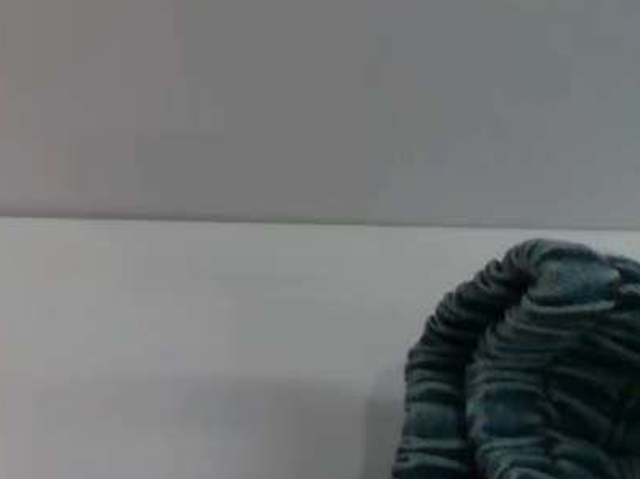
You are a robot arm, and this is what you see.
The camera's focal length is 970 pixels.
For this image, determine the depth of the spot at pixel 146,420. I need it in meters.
0.282
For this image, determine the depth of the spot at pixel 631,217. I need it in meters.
0.373
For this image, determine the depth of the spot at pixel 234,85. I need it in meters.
0.329
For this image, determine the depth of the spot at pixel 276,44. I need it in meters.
0.319
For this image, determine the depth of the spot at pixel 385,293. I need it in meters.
0.337
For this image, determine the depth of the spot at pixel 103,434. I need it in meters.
0.277
